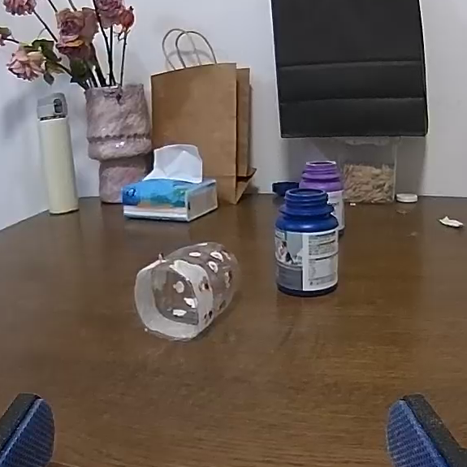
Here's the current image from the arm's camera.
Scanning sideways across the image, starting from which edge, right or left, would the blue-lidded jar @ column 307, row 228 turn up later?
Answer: Left
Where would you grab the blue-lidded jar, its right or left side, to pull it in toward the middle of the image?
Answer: Left
